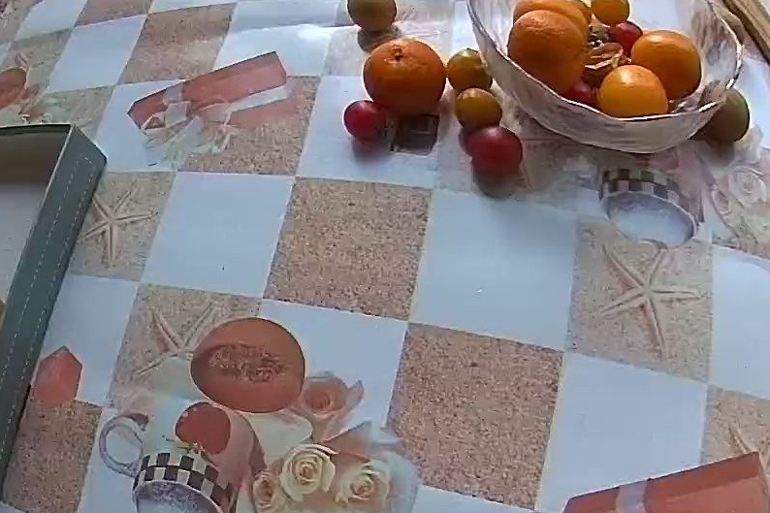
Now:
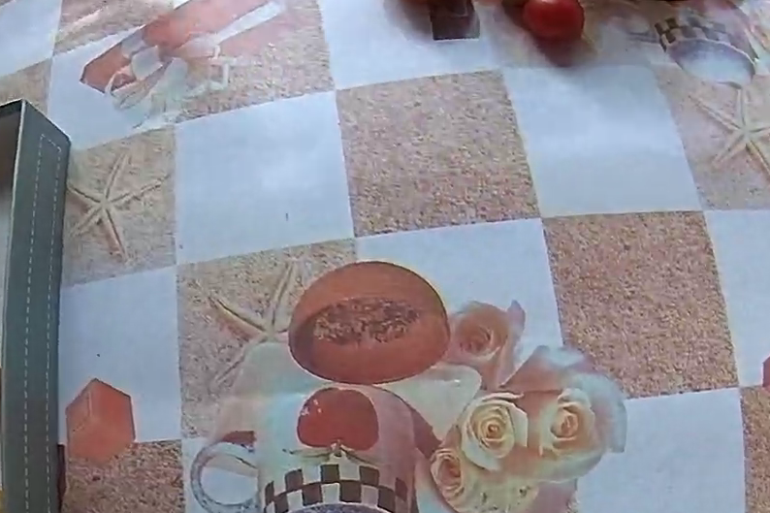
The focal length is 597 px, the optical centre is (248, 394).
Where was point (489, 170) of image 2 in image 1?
[382, 272]
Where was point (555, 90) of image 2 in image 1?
[472, 216]
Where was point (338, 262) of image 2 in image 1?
[245, 313]
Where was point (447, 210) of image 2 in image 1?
[336, 296]
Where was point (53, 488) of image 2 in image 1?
[16, 413]
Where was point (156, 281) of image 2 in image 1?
[123, 289]
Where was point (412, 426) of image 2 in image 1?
[251, 448]
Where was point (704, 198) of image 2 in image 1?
[571, 341]
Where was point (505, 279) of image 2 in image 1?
[360, 362]
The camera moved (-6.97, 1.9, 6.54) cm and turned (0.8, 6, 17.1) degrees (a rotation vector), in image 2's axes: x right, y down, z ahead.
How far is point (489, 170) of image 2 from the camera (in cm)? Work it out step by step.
Match in image 1: (382, 272)
Lens distortion: too large to triangulate
Estimated depth: about 18.6 cm
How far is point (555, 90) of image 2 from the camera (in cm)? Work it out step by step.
Match in image 1: (472, 216)
Lens distortion: too large to triangulate
Estimated depth: about 18.0 cm
